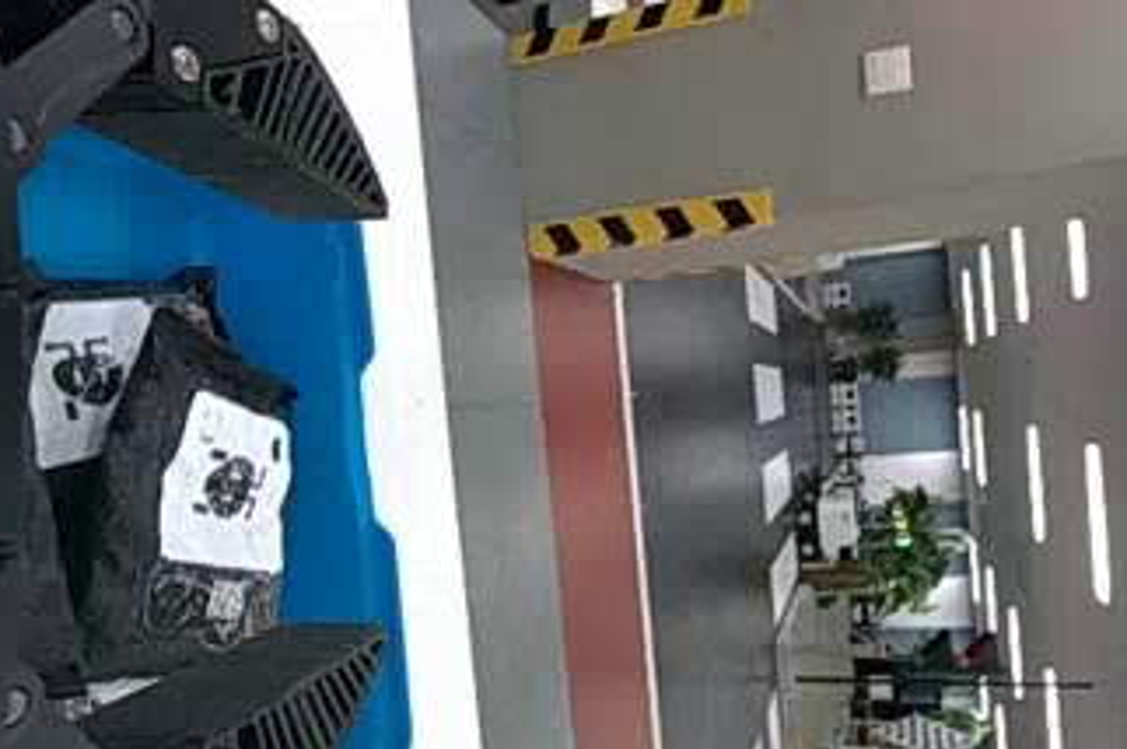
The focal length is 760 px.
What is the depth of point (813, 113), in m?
2.219
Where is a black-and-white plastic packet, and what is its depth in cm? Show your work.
Position in the image: (197, 463)
Edge pixels: (97, 491), (281, 509)
Apparent size = √((281 - 97)² + (509 - 491)²) = 185 px
Physical size ≈ 6.9 cm
Distance from the camera = focal length · physical size / apparent size = 760 · 6.9 / 185 = 28.3 cm
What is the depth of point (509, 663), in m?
2.202
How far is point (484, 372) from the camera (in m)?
2.171
